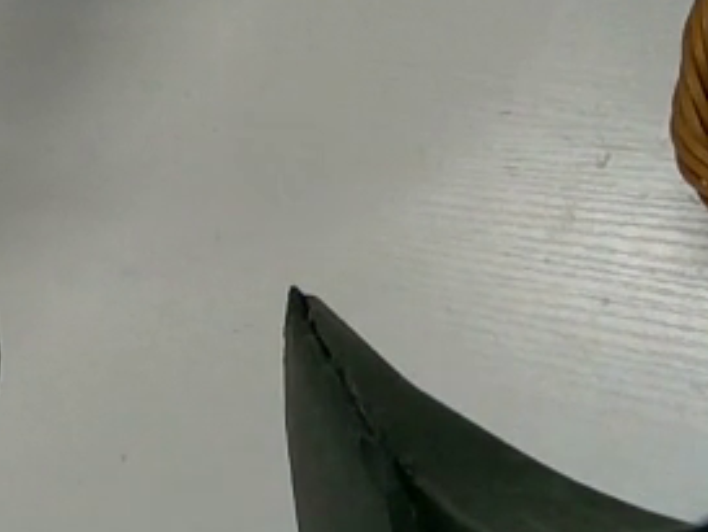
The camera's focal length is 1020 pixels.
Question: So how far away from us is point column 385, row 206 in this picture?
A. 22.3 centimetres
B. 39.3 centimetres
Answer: B

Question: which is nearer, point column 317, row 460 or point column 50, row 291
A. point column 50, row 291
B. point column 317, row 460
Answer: B

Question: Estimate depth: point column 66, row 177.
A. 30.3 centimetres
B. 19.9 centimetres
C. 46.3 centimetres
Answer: C

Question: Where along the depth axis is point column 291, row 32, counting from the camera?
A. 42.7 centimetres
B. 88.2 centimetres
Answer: A

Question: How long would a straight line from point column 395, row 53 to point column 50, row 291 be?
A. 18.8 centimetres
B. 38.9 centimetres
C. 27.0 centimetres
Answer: A

